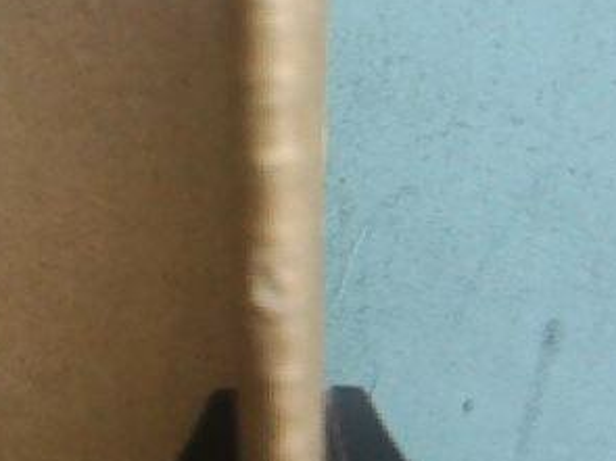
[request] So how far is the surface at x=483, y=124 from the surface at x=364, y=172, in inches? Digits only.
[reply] 2
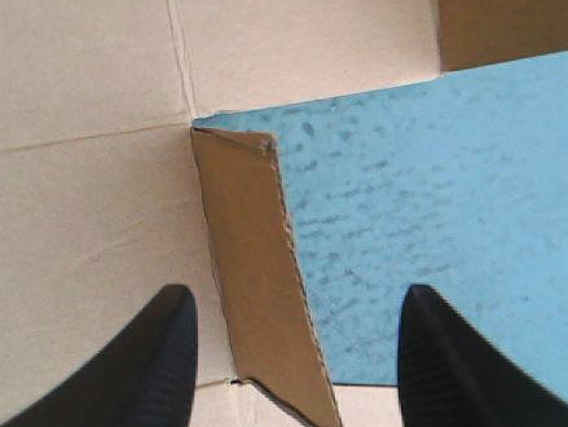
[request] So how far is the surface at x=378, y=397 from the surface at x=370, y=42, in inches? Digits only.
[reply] 6
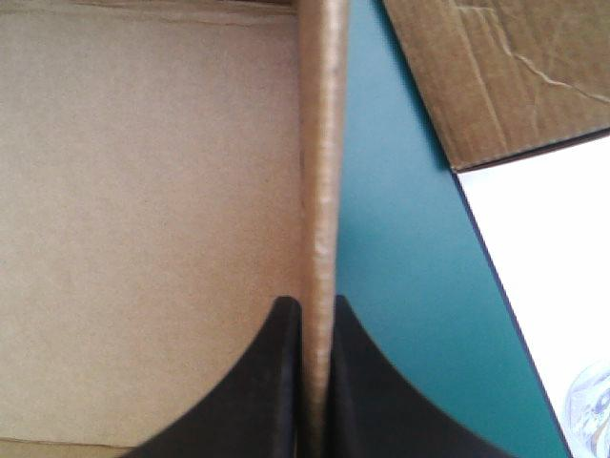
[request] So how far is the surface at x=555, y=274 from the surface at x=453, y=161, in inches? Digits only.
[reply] 3
